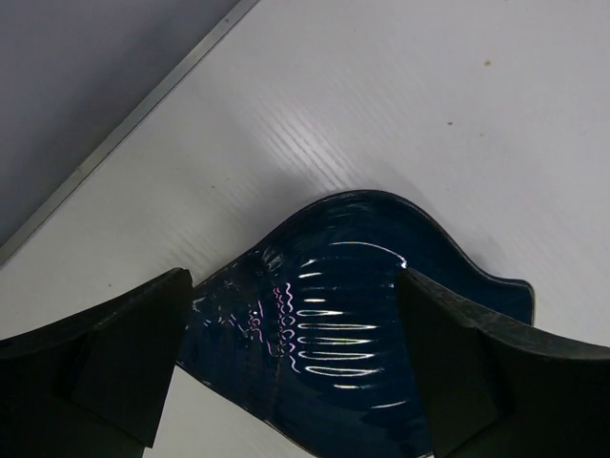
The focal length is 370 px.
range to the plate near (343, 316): 21.6 cm
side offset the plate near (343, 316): 2.7 cm right
